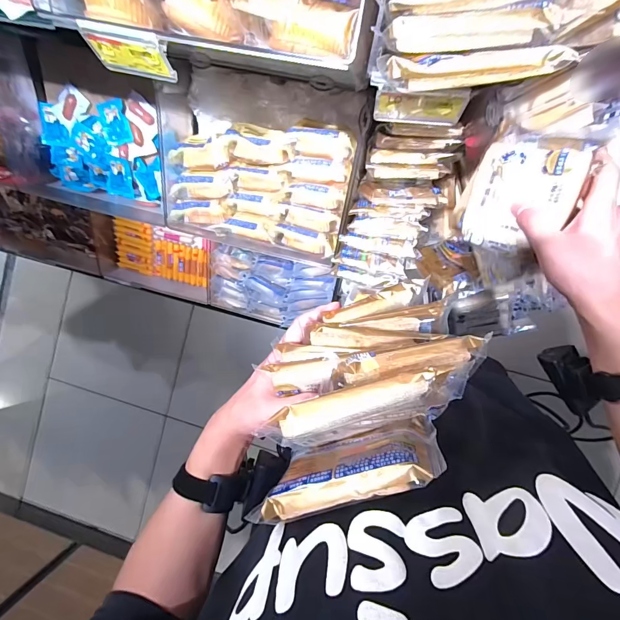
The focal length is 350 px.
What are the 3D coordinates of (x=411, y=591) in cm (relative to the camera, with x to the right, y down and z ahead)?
(5.3, 14.8, 18.6)

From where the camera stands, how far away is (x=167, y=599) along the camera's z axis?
312 millimetres

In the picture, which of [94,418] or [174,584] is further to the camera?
[94,418]

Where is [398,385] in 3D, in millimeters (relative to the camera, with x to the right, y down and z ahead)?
(59, 50, 235)

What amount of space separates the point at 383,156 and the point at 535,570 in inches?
19.35

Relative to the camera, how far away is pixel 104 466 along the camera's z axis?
5.072 feet

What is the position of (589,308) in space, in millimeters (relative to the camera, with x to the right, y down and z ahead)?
(253, -1, 320)

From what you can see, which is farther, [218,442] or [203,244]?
[203,244]

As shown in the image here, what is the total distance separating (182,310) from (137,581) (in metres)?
1.33

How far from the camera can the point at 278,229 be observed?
591 millimetres

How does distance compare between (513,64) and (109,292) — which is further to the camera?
(109,292)

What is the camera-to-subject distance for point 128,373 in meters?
1.56

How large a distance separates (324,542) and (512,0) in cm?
39.2

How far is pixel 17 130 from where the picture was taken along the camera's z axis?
2.063 feet

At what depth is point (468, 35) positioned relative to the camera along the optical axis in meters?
0.26

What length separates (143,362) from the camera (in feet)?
5.15

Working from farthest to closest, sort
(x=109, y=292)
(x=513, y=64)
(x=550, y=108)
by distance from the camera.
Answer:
(x=109, y=292) > (x=550, y=108) > (x=513, y=64)

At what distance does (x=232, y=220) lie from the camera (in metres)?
0.59

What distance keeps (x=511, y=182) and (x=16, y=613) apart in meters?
1.85

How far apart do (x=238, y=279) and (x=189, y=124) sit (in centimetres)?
33.3

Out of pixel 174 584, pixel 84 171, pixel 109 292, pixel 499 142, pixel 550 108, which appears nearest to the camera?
pixel 174 584

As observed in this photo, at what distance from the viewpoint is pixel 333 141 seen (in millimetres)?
496
